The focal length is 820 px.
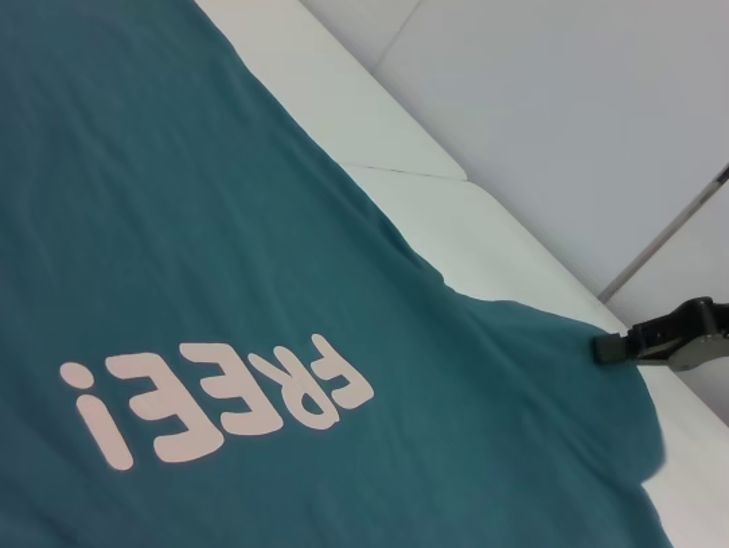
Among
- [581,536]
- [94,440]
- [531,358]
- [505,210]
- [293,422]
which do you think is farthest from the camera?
[505,210]

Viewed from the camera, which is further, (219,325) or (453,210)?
(453,210)

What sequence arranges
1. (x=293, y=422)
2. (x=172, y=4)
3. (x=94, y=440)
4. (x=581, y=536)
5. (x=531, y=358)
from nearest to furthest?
(x=94, y=440) → (x=293, y=422) → (x=581, y=536) → (x=531, y=358) → (x=172, y=4)

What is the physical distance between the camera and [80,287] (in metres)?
0.360

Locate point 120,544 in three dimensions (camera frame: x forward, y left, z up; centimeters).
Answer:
(27.2, 8.0, -8.9)

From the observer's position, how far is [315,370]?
0.424 m

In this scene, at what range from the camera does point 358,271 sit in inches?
21.31

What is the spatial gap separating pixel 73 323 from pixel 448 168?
1.950 ft

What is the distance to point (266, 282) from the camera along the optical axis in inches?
18.10

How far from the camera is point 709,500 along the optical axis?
619 mm

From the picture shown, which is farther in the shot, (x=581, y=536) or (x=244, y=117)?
(x=244, y=117)

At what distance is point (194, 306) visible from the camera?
40.2 cm

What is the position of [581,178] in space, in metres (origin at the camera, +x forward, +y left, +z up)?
(0.865, -0.229, 0.101)

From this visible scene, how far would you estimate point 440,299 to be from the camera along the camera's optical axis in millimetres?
562

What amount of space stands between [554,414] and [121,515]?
1.073 feet

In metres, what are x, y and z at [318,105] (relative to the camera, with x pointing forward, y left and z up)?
(0.766, 0.043, 0.157)

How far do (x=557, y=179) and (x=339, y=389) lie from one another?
1.743ft

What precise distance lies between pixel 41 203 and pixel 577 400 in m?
0.377

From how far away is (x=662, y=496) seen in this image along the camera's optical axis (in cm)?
57.0

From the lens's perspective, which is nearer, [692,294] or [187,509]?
[187,509]

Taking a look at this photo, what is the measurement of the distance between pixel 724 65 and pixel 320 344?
549 millimetres

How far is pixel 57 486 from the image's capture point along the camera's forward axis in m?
0.275

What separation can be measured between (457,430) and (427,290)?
0.425 feet
